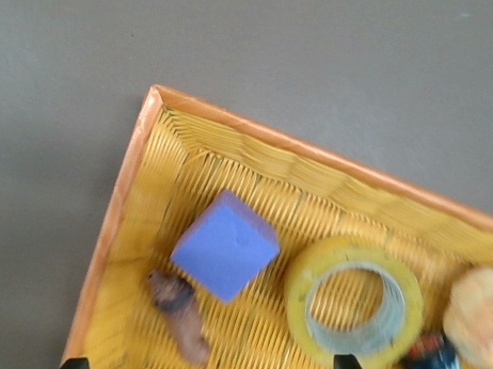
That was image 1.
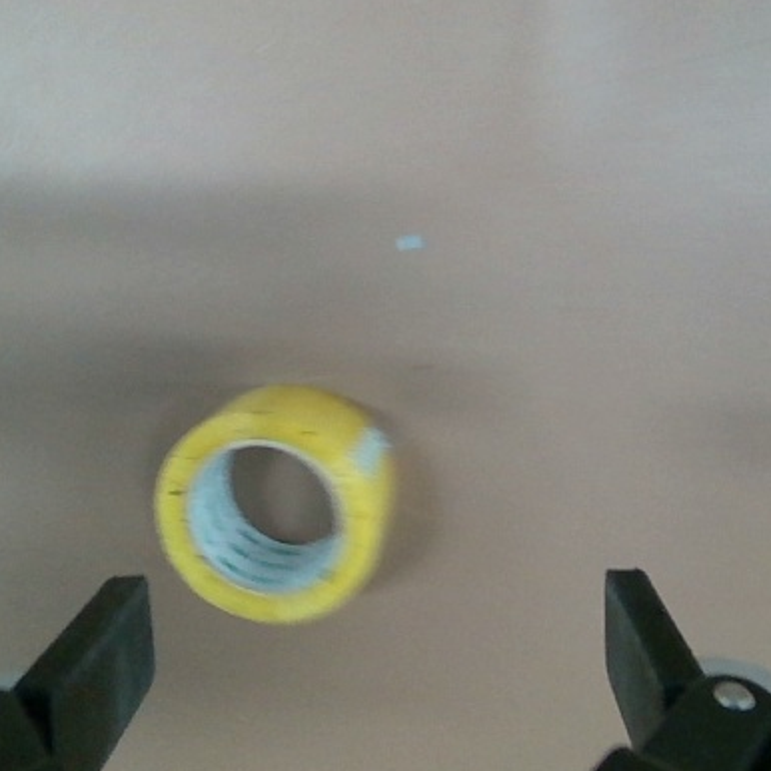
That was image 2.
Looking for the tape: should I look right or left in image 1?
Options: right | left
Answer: right
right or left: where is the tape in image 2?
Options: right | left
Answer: left
